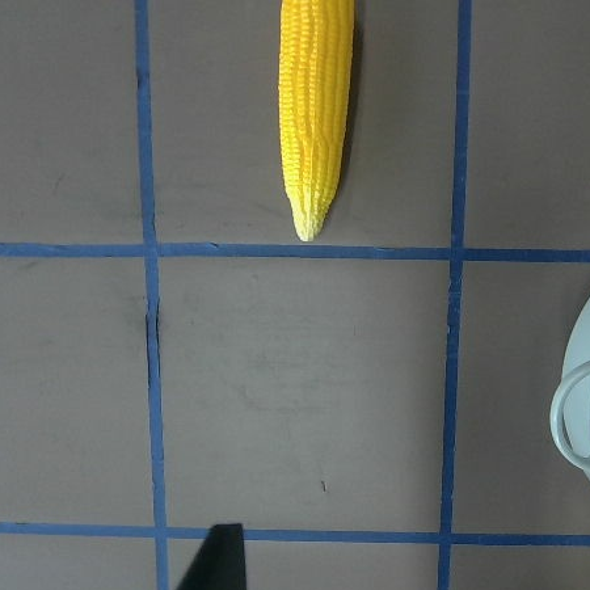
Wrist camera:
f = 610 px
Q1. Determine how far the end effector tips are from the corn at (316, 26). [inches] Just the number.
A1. 14.0

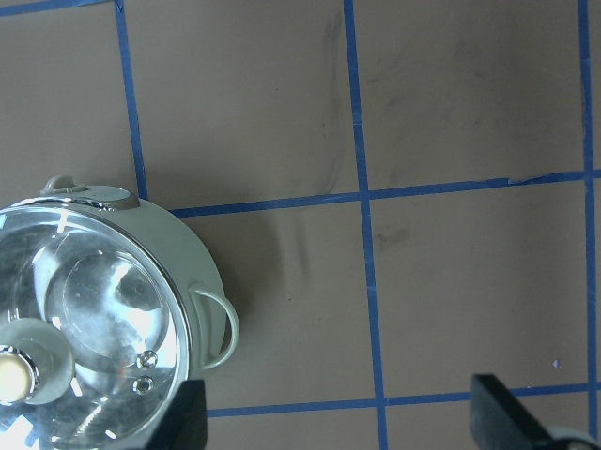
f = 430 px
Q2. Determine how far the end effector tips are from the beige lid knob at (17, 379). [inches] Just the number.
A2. 10.3

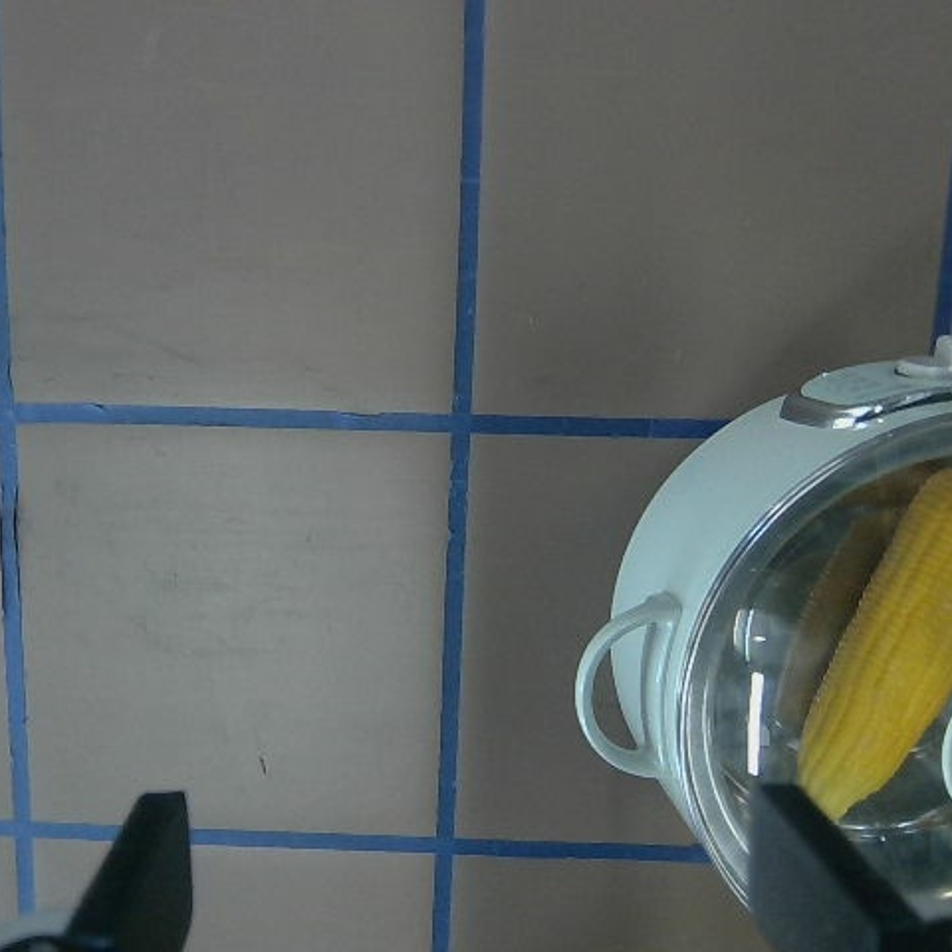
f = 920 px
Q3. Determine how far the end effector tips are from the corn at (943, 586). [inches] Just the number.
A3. 12.5

